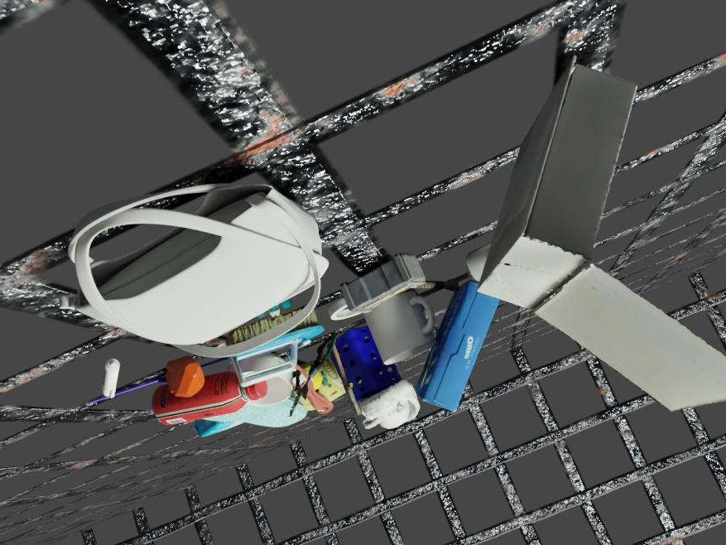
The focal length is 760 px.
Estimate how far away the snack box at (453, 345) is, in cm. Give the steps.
Endpoints: (474, 281), (426, 403)
Real size ≈ 21.2 cm
Size in the image = sqrt((474 - 426)^2 + (403 - 281)^2) = 131 px
Distance from the camera = focal length * real size / size in the image = 760 * 21.2 / 131 = 123.0 cm
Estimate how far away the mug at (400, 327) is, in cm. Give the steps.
Endpoints: (373, 339), (434, 314)
Real size ≈ 10.5 cm
Size in the image = sqrt((434 - 373)^2 + (339 - 314)^2) = 66 px
Distance from the camera = focal length * real size / size in the image = 760 * 10.5 / 66 = 120.9 cm
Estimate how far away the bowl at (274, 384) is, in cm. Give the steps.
Endpoints: (243, 368), (292, 369)
Real size ≈ 7.7 cm
Size in the image = sqrt((292 - 243)^2 + (369 - 368)^2) = 49 px
Distance from the camera = focal length * real size / size in the image = 760 * 7.7 / 49 = 119.4 cm
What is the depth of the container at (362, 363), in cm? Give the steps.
Endpoints: (346, 330), (378, 393)
Real size ≈ 12.5 cm
Size in the image = sqrt((378 - 346)^2 + (393 - 330)^2) = 71 px
Distance from the camera = focal length * real size / size in the image = 760 * 12.5 / 71 = 133.8 cm
